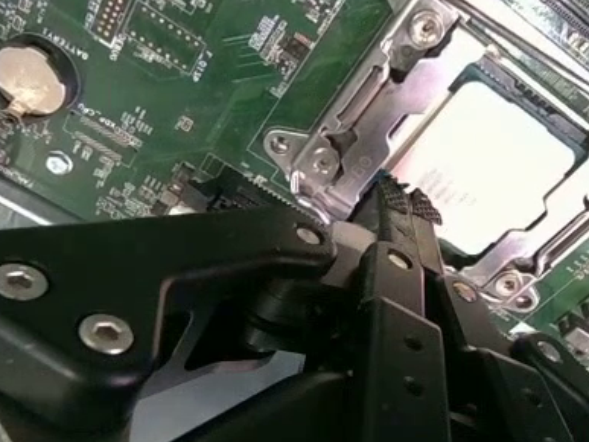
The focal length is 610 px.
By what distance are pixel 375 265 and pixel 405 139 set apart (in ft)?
0.180

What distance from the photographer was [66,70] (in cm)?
17.2

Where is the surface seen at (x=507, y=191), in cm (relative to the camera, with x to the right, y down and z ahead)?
(5.9, -0.8, 16.3)

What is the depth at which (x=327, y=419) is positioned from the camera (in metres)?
0.078

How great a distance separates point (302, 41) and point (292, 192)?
42 mm

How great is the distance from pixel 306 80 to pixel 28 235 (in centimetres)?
9.9

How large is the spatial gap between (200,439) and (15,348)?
0.022 meters

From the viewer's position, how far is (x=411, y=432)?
7.2 centimetres

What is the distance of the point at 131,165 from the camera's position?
189 mm

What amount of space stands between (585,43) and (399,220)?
2.51 inches

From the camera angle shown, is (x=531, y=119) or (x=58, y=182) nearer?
(x=531, y=119)

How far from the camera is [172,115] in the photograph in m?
0.177

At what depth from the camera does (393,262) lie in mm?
120

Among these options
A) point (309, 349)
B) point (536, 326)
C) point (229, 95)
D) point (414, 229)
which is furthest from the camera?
point (536, 326)

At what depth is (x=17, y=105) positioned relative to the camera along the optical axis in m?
0.177

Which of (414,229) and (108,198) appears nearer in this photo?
(414,229)

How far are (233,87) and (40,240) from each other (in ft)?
0.320

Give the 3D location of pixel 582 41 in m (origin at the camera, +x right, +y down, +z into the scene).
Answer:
(0.071, -0.044, 0.145)

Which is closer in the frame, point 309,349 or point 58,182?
point 309,349

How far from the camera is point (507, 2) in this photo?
0.469 ft

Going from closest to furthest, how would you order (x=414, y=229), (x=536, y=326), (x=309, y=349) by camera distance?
(x=309, y=349) < (x=414, y=229) < (x=536, y=326)

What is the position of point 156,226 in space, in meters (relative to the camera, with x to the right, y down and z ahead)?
(-0.021, 0.001, 0.095)

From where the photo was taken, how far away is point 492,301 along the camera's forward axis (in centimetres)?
18.9
